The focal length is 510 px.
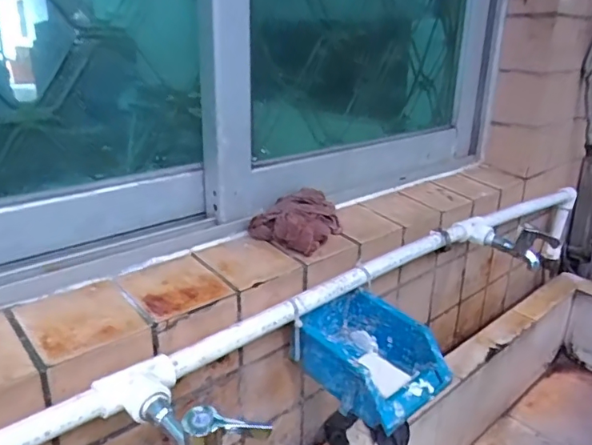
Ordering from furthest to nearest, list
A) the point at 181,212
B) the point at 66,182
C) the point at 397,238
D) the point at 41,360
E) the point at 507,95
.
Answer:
the point at 507,95
the point at 397,238
the point at 181,212
the point at 66,182
the point at 41,360

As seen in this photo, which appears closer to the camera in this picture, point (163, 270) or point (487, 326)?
point (163, 270)

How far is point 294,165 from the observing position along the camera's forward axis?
28.89 inches

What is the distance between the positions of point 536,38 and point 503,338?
56.3 cm

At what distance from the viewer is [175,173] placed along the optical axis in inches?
25.68

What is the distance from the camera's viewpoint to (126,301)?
53.1cm

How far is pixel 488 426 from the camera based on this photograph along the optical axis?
1029 mm

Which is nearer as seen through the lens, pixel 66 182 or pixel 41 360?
pixel 41 360

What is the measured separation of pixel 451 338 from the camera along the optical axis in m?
0.98

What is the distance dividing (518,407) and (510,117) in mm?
611

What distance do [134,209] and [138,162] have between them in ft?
0.19

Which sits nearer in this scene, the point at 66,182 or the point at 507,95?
the point at 66,182

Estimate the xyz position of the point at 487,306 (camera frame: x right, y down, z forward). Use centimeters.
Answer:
(40.4, 17.8, 106.6)

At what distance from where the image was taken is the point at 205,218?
0.68 meters

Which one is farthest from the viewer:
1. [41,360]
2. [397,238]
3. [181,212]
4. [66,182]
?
[397,238]

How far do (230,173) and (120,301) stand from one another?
217 millimetres

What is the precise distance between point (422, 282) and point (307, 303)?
0.32 m

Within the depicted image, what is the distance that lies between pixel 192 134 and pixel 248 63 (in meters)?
0.11

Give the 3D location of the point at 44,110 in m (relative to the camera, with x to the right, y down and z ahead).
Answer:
(-0.272, -0.121, 0.547)

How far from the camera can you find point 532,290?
46.64 inches

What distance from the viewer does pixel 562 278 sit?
1.22 m

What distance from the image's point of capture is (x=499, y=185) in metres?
0.99

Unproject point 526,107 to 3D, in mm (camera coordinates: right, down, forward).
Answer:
(465, -232, 1021)
